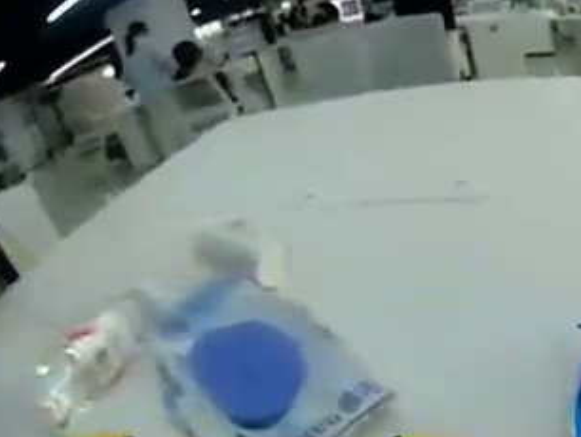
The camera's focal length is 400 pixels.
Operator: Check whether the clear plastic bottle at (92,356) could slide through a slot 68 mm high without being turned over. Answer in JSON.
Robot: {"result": true}
